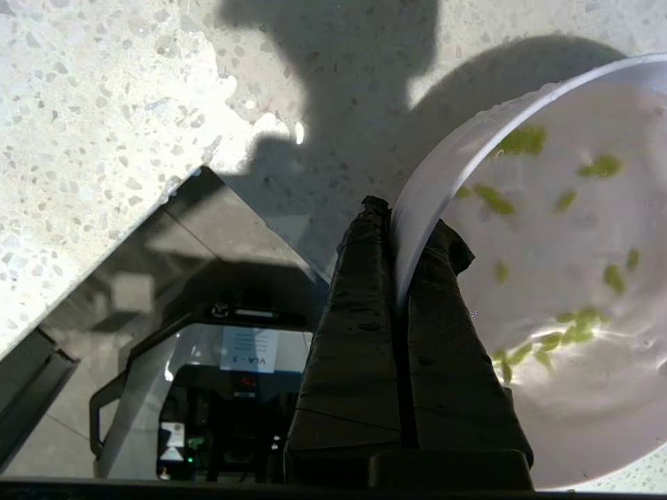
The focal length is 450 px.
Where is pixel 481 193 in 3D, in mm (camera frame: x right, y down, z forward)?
(51, -19, 156)

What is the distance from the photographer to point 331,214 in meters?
0.165

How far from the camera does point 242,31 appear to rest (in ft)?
0.457

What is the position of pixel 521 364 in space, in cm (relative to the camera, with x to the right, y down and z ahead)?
(7.2, 4.4, 17.0)

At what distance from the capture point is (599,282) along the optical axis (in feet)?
0.543

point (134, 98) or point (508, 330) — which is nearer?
point (134, 98)

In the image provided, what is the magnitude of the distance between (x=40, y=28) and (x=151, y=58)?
29 millimetres

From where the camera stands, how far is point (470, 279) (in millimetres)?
164

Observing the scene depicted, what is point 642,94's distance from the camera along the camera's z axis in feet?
0.454

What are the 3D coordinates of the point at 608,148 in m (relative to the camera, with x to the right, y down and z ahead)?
(0.093, -0.034, 0.150)

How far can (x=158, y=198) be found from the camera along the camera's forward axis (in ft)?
0.500

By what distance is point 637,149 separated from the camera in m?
0.150

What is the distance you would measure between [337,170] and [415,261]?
0.206ft

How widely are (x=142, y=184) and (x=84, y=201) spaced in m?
0.019

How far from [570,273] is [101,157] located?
166 mm

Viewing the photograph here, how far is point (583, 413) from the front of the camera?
16.7 centimetres

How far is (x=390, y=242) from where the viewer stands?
0.128 metres

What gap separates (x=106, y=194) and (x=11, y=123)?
1.25 inches
